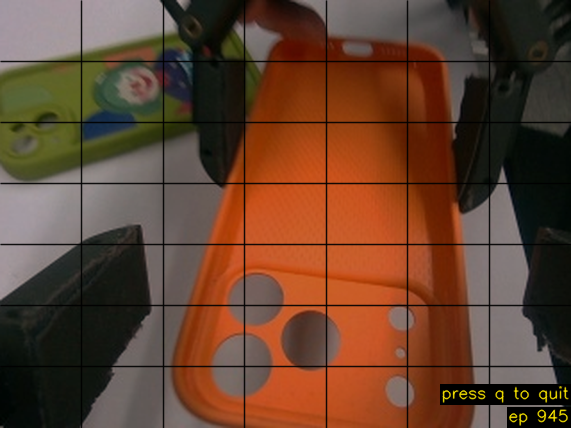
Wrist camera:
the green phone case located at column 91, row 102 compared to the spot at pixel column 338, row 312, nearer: The spot at pixel column 338, row 312
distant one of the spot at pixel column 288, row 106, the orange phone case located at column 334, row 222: The spot at pixel column 288, row 106
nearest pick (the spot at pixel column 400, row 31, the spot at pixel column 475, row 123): The spot at pixel column 475, row 123
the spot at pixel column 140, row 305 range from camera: 9 cm
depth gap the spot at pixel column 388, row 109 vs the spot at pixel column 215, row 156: 3 cm
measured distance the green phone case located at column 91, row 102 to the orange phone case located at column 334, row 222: 17 cm
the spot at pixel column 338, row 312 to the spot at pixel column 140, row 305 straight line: 6 cm
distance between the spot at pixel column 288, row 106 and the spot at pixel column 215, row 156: 5 cm
